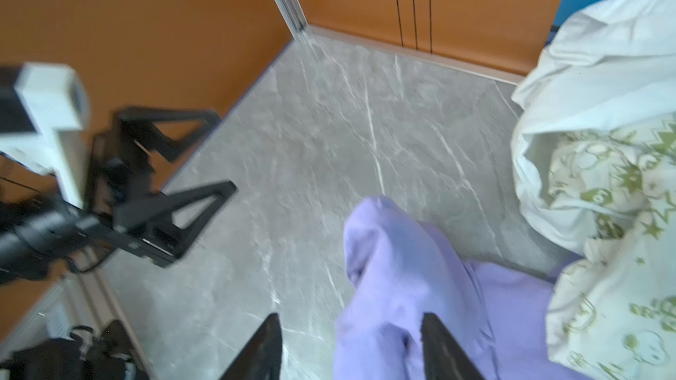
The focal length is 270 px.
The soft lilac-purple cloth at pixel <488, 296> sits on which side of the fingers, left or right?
right
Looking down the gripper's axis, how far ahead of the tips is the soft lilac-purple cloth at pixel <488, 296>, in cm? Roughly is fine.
17 cm
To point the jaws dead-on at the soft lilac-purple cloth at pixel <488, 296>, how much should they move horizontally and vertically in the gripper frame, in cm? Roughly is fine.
17 cm right and 19 cm down
